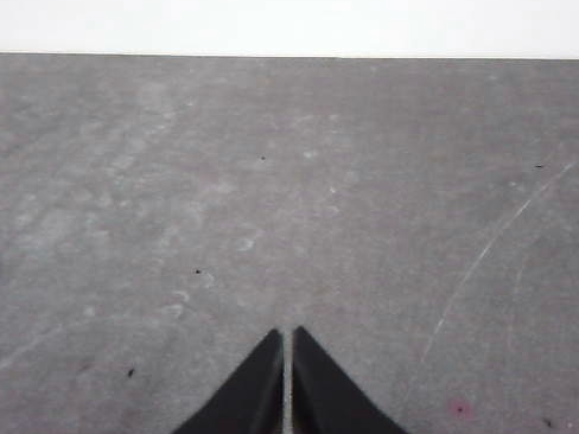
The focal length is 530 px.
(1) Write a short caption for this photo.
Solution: A gripper points out over a bare, scuffed grey surface with a white strip beyond it.
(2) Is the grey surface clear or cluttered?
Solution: It is clear, with only marks, scratches and small specks on it.
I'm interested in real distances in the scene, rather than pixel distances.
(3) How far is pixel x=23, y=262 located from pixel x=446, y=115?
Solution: About 397 mm
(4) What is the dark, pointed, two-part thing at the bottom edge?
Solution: It looks like the camera holder's own gripper, with two dark fingers.
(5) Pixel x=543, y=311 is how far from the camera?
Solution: About 300 mm
